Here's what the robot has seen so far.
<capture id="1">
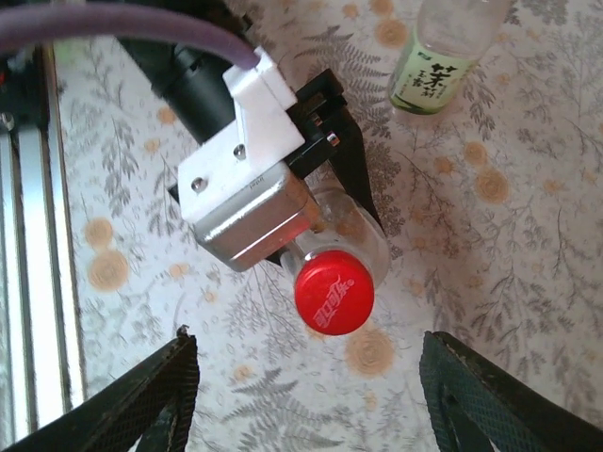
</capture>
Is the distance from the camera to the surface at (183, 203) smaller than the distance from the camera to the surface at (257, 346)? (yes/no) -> Yes
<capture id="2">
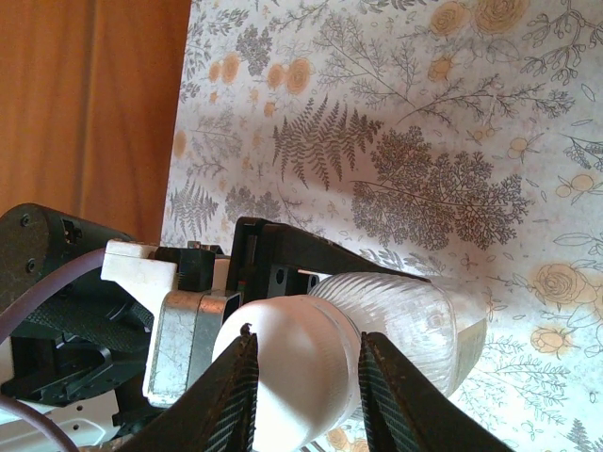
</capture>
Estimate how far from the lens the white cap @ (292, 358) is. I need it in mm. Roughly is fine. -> 94 mm
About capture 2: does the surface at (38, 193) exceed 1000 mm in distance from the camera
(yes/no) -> No
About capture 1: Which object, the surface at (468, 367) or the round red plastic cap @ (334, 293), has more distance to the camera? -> The round red plastic cap @ (334, 293)
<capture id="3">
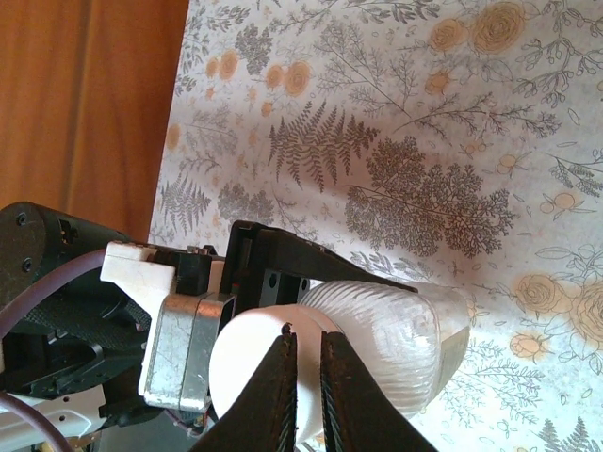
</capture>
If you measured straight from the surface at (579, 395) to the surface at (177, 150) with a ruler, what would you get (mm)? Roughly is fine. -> 593 mm
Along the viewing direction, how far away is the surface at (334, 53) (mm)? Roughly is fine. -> 387 mm
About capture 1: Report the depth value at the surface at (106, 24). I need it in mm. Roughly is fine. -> 85 mm
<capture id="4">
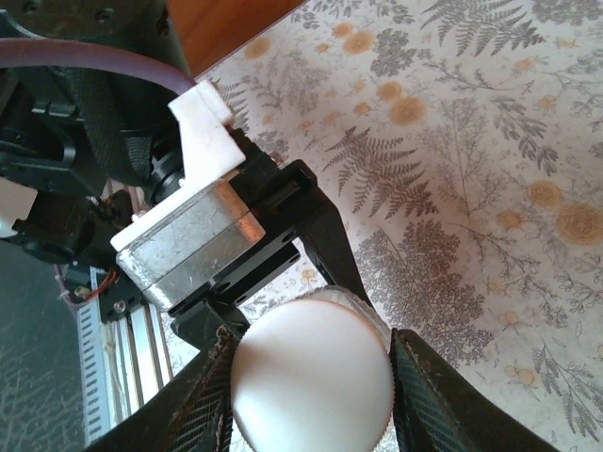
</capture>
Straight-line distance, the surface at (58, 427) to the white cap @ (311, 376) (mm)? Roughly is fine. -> 511 mm
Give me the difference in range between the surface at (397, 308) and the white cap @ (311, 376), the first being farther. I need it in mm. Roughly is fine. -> 268 mm
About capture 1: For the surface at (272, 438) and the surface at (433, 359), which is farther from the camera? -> The surface at (272, 438)
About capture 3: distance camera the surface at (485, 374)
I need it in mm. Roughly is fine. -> 282 mm
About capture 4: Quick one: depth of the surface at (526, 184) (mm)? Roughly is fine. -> 350 mm
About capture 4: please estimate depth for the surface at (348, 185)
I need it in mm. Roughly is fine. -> 425 mm
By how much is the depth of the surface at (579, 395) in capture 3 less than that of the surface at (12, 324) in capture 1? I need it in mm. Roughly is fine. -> 96 mm
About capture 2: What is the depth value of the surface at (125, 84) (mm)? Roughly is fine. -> 625 mm
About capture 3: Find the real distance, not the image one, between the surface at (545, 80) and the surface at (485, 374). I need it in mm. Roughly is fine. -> 222 mm
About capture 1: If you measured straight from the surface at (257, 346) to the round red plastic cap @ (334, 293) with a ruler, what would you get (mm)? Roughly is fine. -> 239 mm
